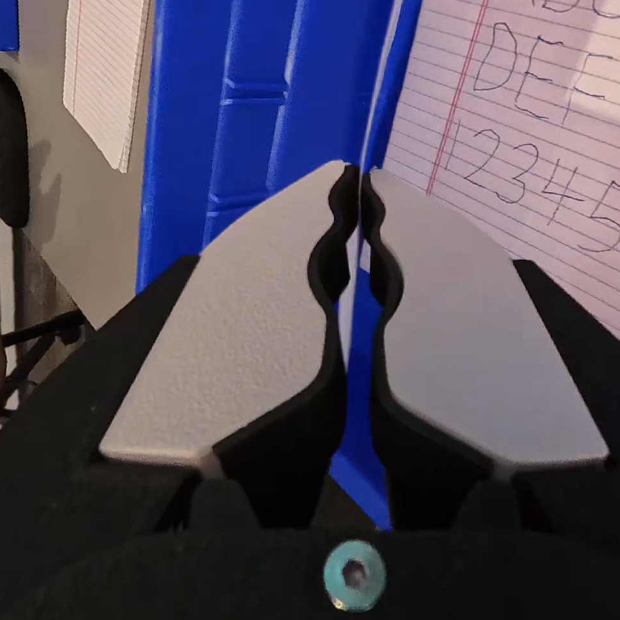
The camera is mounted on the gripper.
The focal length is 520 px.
larger camera distance the point at [443, 122] or the point at [236, 450] = the point at [443, 122]
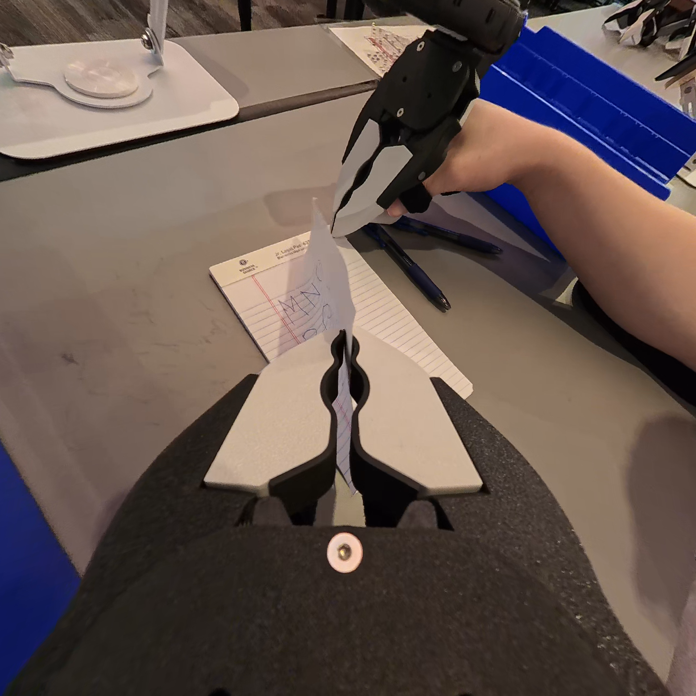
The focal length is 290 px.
larger camera distance the grey tabletop at pixel [112, 294] or the lifted sheet at pixel [331, 286] = the grey tabletop
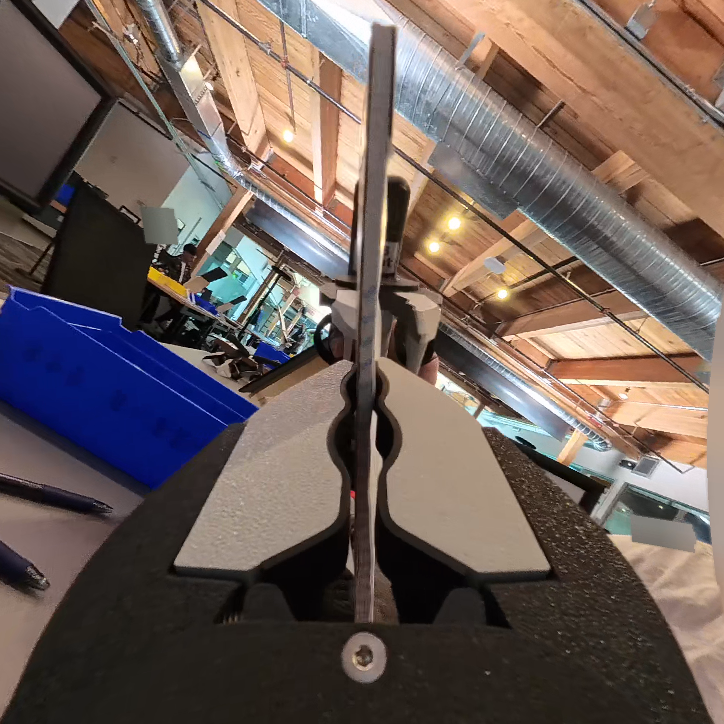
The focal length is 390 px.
larger camera distance the notepad at pixel [373, 206] or the point at [258, 488] = the notepad at pixel [373, 206]
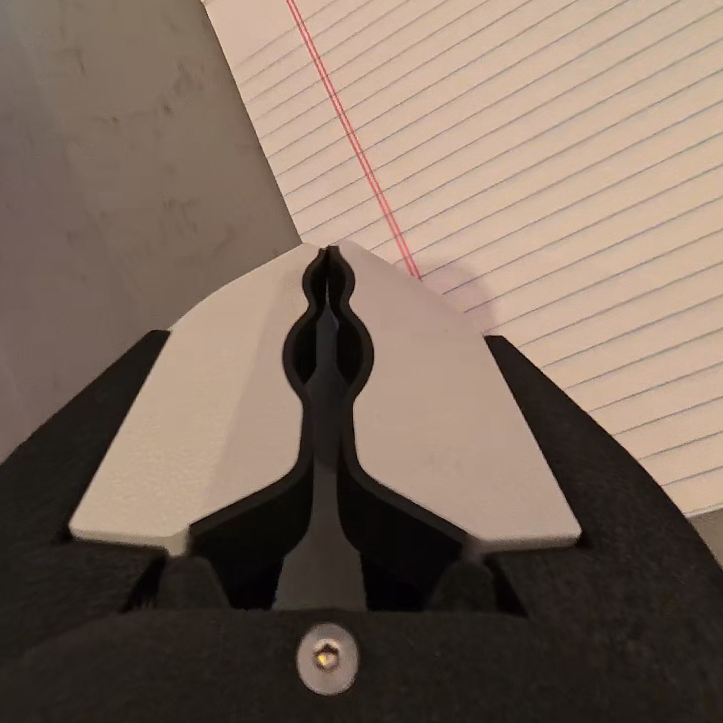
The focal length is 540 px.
larger camera distance the point at [95, 318] or the white lined notepad at pixel [594, 126] = the point at [95, 318]
